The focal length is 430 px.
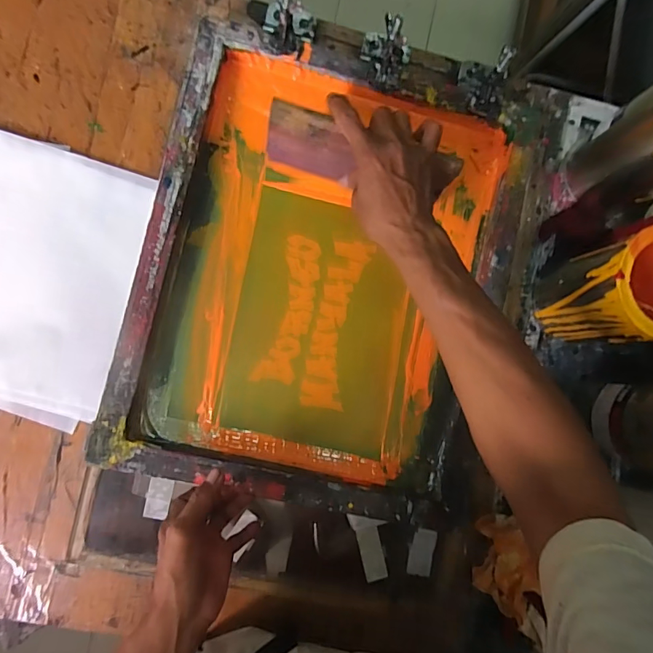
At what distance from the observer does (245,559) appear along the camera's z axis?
0.484 meters

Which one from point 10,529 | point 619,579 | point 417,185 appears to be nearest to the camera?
point 619,579

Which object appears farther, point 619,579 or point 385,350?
point 385,350

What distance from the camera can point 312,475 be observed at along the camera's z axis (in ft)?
1.500

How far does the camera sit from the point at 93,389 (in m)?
0.479

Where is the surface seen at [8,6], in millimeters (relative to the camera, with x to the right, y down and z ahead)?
(-352, -352, 509)

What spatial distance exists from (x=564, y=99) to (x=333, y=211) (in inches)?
12.96

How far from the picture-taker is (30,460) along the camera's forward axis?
0.470m

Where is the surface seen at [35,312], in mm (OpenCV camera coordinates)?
(-322, -14, 482)

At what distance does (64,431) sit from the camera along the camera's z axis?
473 mm

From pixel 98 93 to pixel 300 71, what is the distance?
0.230m

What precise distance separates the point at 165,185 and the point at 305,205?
152 mm

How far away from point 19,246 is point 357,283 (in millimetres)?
375

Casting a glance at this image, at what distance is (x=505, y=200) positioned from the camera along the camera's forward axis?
1.689 ft

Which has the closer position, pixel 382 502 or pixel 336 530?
pixel 382 502

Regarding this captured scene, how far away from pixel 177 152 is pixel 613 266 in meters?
0.457

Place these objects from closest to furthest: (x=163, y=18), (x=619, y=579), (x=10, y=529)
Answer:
(x=619, y=579), (x=10, y=529), (x=163, y=18)

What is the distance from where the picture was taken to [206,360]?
0.487 m

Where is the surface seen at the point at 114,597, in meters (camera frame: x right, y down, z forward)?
(-0.237, 0.304, 0.462)

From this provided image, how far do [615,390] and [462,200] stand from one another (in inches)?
10.93

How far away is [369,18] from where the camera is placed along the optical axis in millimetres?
1351

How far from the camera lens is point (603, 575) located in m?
0.227

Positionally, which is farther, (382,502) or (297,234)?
(297,234)
